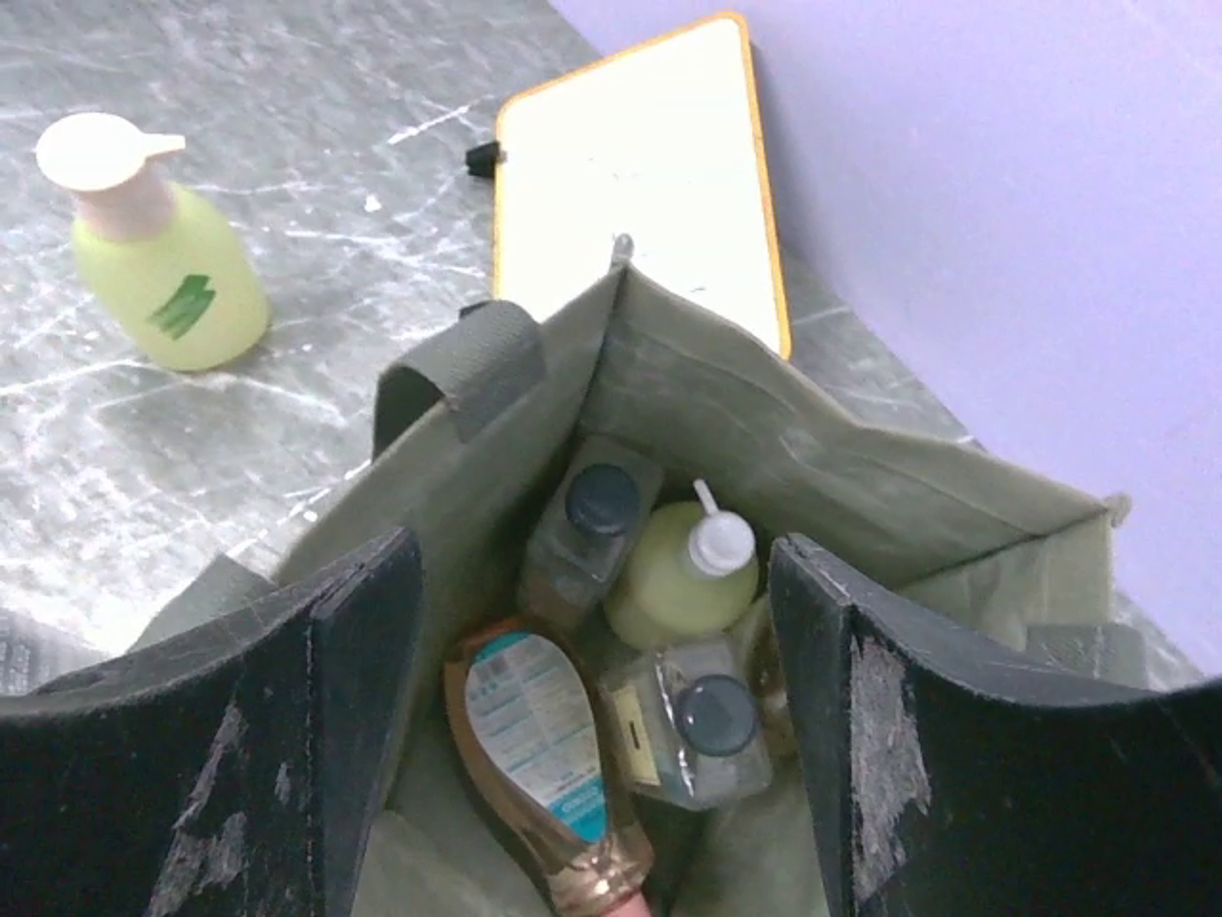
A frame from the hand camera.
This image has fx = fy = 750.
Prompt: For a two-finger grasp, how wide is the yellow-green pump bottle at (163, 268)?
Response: Best guess: 81mm.

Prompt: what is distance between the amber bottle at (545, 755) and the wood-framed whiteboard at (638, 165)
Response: 402mm or so.

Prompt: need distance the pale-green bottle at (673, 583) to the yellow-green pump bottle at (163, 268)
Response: Somewhere around 339mm.

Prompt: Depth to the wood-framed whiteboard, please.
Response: It's about 543mm away.

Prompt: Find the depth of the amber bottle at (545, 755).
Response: Looks like 428mm.

